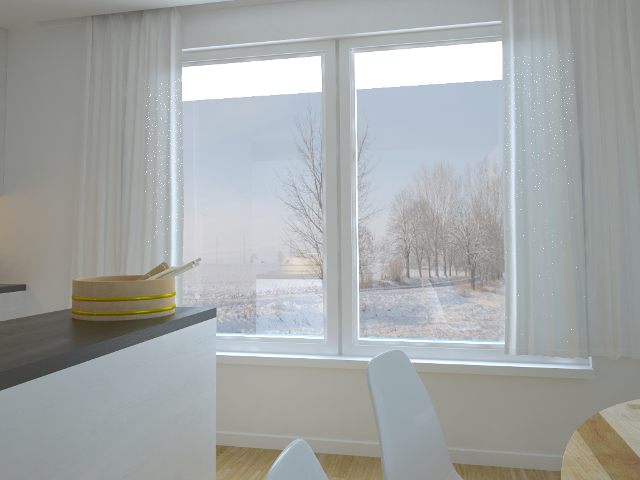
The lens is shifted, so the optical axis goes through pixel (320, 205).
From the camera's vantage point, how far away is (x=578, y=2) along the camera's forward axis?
3018 mm

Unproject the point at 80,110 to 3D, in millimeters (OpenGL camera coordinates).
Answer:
(-1600, 633, -3693)

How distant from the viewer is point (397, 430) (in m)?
1.55

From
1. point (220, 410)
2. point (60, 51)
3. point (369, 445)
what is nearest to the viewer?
point (369, 445)

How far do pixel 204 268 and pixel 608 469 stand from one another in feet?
8.89

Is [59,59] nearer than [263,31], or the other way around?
[263,31]

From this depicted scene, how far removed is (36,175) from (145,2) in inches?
54.3

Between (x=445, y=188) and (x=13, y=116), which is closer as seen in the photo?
(x=445, y=188)

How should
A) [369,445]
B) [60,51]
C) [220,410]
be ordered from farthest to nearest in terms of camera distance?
1. [60,51]
2. [220,410]
3. [369,445]

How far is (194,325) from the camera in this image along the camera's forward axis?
210 cm

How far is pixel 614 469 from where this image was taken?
3.93 ft

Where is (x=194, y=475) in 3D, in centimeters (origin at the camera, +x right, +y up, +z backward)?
(-47, -101, -207)

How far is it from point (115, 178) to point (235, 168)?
0.77 metres

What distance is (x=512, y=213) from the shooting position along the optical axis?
9.86 ft

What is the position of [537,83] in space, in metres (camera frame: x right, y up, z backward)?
(1.18, 0.66, -3.00)

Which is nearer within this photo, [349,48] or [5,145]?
[349,48]

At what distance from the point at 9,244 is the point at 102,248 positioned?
771 millimetres

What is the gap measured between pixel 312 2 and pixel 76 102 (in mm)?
1708

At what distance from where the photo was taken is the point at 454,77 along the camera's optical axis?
10.7 feet

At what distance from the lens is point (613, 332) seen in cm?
282

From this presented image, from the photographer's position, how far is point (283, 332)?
3395 millimetres

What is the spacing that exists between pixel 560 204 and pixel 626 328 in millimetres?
702

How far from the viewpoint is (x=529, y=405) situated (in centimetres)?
298
